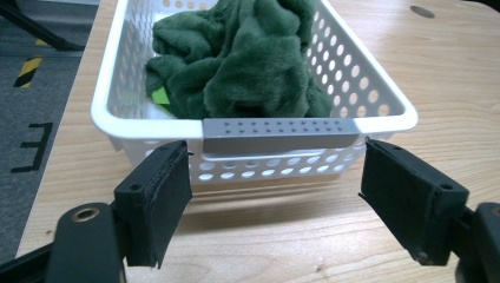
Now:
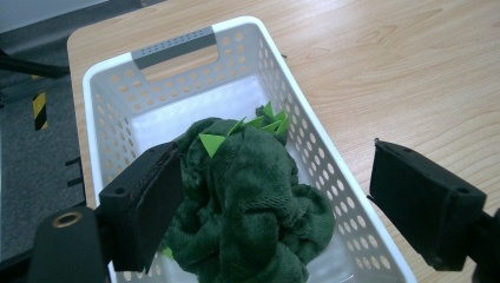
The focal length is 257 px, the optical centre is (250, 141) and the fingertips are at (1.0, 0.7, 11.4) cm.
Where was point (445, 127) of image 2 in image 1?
[429, 100]
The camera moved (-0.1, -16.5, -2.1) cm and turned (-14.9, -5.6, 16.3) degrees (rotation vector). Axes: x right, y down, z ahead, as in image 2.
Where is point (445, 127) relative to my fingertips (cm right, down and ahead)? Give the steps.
In image 1: (429, 100)
Lens distortion: small
With the camera's turn undone = (429, 100) rotated by (14.9, 5.6, -16.3) degrees = (459, -44)
Parallax in y = -44 − 127 = -171 px
Pixels from centre = -44 − 141 = -185 px
Depth = (focal length × move down − pixels from centre × move ahead) / parallax = (257 × (-16.5) − (-185) × (-2.1)) / (-171) = (-4240.5 − 388.5) / (-171) = -4629 / (-171) = 27.1 cm
Right of the camera ≈ 20.8 cm
Down from the camera ≈ -1.5 cm
From the fingertips = (right, down, depth) − fingertips = (20.8, -1.5, 27.1) − (1.0, 0.7, 11.4) = (19.8, -2.2, 15.7) cm
If I closed now, would that point be between the fingertips? no
